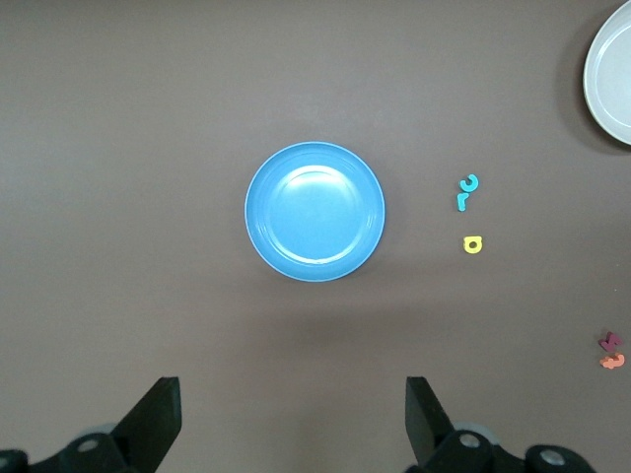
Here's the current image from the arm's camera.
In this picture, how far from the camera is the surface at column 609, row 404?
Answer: Estimated at 0.574 meters.
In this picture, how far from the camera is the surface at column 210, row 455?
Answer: Estimated at 0.630 meters.
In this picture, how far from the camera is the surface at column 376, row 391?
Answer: Estimated at 0.595 meters.
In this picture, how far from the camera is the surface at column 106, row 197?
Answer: Estimated at 0.577 meters.
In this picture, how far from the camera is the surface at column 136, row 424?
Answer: Estimated at 0.115 meters.
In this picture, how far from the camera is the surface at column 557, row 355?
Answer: Estimated at 0.568 meters.
